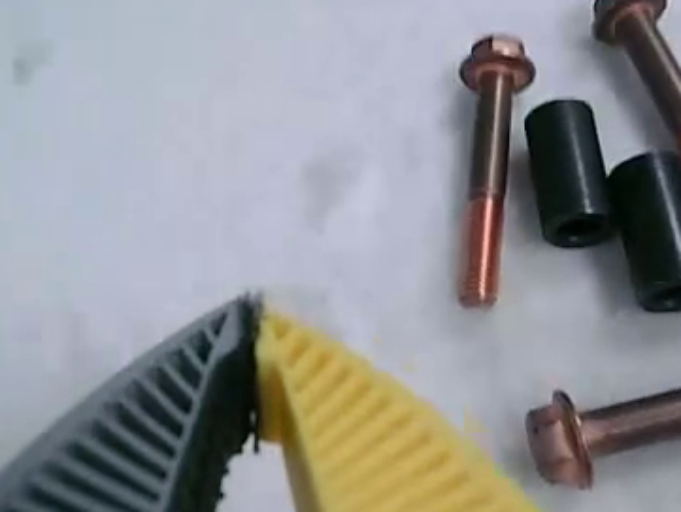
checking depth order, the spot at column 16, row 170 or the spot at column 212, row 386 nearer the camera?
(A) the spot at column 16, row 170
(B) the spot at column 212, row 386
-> (B)
